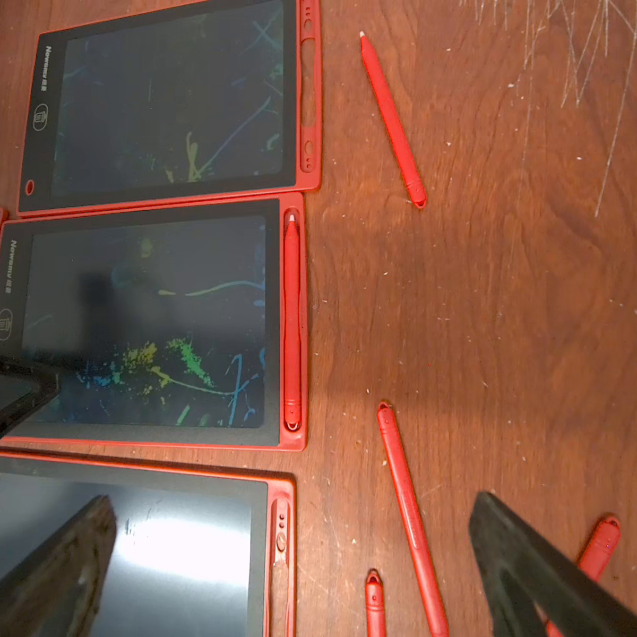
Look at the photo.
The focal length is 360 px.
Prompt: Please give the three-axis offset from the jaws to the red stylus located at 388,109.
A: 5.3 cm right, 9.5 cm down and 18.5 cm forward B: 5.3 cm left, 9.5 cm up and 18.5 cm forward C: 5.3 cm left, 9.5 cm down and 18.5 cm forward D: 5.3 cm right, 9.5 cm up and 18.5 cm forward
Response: D

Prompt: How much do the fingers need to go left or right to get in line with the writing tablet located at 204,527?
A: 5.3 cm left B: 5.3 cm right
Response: A

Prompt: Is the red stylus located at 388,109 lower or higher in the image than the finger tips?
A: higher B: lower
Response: A

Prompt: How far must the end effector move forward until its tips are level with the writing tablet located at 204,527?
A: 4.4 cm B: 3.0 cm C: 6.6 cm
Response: C

